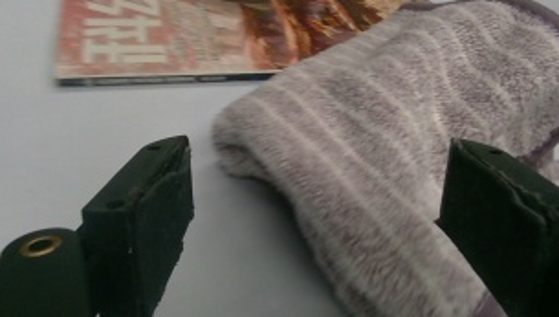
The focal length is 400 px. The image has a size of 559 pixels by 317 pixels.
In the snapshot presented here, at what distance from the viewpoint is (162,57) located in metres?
0.211

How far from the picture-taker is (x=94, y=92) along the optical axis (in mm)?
194

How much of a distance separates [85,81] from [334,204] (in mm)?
141

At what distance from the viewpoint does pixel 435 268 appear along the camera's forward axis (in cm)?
11.1

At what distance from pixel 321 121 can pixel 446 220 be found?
60mm

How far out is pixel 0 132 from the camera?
0.169 metres

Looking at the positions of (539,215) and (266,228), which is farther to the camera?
(266,228)

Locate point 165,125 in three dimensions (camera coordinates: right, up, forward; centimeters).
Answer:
(-5.4, 1.6, 18.9)

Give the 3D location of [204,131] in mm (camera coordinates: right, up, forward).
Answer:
(-36, 13, 191)

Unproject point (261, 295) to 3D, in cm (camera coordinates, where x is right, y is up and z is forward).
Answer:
(-0.7, -4.9, 14.5)

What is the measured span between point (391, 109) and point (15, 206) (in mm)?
143

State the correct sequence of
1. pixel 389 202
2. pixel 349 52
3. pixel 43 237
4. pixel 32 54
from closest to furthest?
pixel 43 237 → pixel 389 202 → pixel 349 52 → pixel 32 54

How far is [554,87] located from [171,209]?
6.21 inches

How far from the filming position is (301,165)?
13.4 cm

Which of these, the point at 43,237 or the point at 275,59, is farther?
the point at 275,59

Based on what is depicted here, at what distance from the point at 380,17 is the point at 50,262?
272 millimetres

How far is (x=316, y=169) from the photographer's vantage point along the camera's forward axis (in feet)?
0.437

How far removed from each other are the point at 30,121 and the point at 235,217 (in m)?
0.102

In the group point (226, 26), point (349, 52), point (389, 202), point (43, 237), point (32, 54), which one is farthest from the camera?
point (226, 26)

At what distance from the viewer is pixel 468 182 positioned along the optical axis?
88mm

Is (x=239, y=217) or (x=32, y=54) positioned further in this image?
(x=32, y=54)

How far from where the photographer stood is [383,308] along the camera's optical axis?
4.83 inches

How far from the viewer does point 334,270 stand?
0.140 meters
